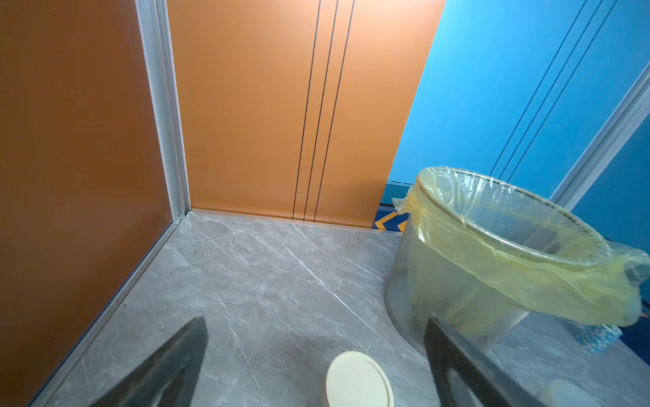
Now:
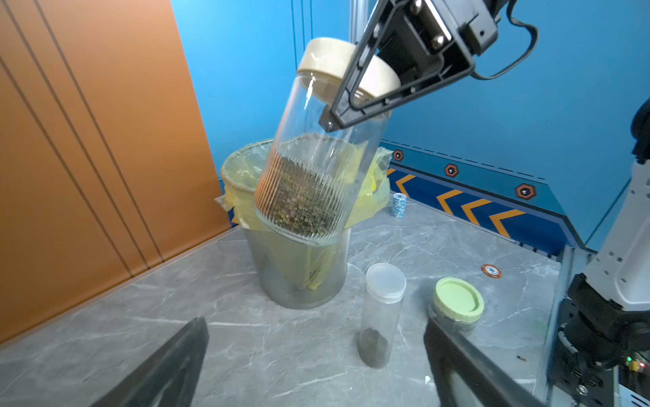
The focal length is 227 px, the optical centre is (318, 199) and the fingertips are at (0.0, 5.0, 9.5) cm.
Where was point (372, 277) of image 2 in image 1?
[558, 395]
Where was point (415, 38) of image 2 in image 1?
out of view
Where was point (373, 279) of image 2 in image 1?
[558, 399]
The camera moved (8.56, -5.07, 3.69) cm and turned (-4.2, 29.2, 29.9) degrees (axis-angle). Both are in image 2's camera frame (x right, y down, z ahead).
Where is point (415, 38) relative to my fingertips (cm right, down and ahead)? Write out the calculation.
In image 1: out of view, so can't triangulate
Estimated depth: about 13.5 cm
Right of the camera: about 5.8 cm
Down from the camera: about -9.0 cm
Offset = (right, down, depth) - fingertips = (5.8, -9.0, 13.5) - (0.0, 5.0, 9.5) = (5.8, -14.0, 4.0) cm
If I closed now, would that point be between the fingertips? no
